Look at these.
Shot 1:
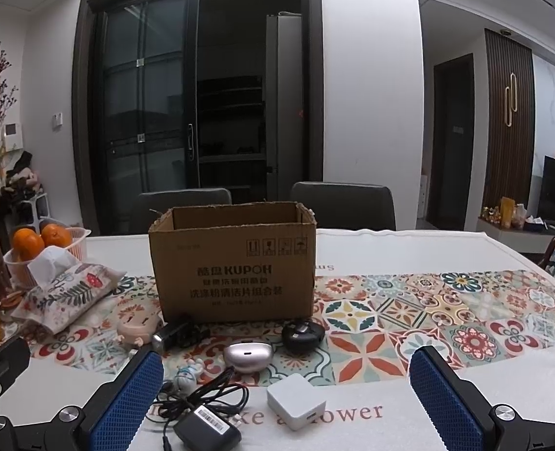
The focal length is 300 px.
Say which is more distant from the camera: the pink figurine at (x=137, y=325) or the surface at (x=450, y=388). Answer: The pink figurine at (x=137, y=325)
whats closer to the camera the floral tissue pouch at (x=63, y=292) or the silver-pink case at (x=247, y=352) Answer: The silver-pink case
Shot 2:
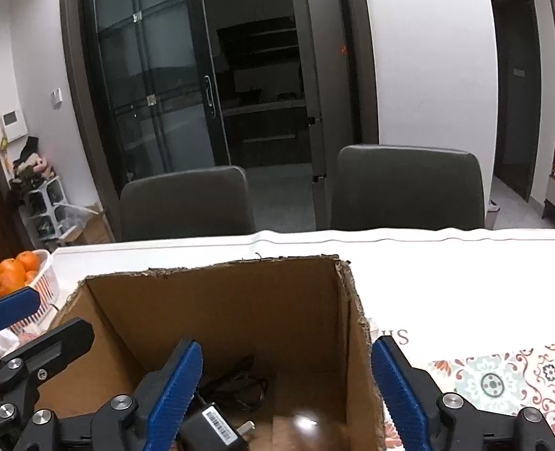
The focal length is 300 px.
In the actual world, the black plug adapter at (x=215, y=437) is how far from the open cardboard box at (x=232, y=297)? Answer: 12.3 centimeters
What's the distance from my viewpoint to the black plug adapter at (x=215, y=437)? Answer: 20.0 centimeters
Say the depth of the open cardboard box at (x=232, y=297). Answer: 22.9 centimeters
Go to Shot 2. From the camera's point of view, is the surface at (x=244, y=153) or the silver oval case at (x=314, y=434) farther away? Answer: The surface at (x=244, y=153)
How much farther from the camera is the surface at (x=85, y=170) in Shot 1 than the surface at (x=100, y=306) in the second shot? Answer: 143.4 centimeters
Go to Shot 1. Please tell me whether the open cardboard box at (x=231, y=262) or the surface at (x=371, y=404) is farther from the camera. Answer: The open cardboard box at (x=231, y=262)
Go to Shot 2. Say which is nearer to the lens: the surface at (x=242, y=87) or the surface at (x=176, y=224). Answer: The surface at (x=176, y=224)
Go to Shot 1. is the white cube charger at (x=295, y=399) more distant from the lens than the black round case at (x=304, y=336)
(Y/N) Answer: N
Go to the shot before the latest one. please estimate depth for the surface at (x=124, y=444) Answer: 6.5 centimeters
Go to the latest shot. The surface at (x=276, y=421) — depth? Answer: 23.2 centimeters
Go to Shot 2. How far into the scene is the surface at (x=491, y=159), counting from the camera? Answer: 115.5 centimeters
